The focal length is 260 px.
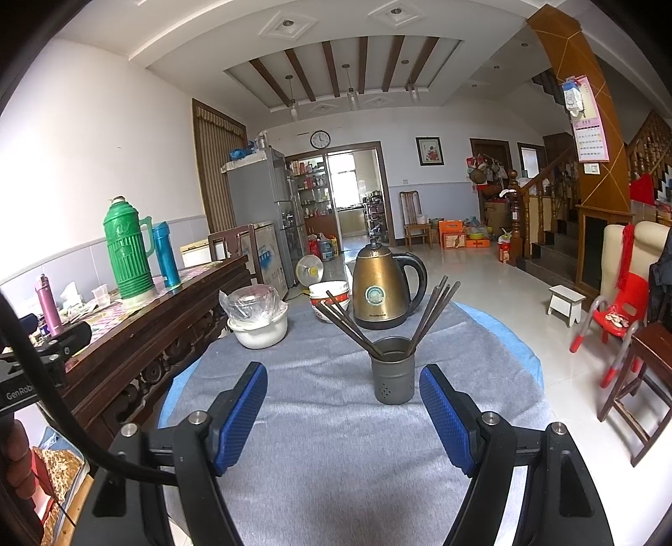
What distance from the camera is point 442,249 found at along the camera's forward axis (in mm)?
4082

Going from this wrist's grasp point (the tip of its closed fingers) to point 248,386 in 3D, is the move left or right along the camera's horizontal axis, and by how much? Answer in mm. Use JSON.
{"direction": "left", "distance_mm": 40}

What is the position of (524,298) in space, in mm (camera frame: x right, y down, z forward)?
(1688, 23, 1931)

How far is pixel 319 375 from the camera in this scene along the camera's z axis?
54.8 centimetres

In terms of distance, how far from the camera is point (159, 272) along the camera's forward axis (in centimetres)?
166.8

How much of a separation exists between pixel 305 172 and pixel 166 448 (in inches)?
201.08

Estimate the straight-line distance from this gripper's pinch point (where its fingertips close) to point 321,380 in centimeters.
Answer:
42.9

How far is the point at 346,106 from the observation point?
368.2 centimetres

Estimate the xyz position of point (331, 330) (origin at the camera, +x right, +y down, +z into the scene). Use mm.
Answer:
(-27, 100, 738)

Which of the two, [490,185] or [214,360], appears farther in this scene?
[490,185]

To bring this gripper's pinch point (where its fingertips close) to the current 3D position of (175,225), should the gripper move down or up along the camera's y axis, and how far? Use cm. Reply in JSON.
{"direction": "up", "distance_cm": 66.6}

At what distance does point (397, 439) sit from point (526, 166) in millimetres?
6246

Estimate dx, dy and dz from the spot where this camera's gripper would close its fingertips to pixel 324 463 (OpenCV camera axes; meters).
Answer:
(-0.026, 0.217, 0.200)

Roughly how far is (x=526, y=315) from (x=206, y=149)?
144.36 inches

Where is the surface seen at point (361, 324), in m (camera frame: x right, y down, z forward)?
(0.060, 0.082, 0.724)

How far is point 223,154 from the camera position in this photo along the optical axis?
279.6cm

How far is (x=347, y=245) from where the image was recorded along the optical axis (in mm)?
5003

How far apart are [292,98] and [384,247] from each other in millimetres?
3897

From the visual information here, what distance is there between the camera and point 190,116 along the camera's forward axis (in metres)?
1.96

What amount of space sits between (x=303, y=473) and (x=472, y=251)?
13.672ft

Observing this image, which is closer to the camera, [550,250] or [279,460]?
[279,460]

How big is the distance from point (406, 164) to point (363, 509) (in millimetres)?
5053

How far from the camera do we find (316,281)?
2901mm

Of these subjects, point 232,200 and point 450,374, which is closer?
point 450,374

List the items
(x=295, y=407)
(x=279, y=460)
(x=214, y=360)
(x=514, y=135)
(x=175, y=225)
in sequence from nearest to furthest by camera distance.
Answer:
1. (x=279, y=460)
2. (x=295, y=407)
3. (x=214, y=360)
4. (x=175, y=225)
5. (x=514, y=135)

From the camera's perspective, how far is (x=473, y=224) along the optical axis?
13.757ft

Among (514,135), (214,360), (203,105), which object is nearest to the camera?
(214,360)
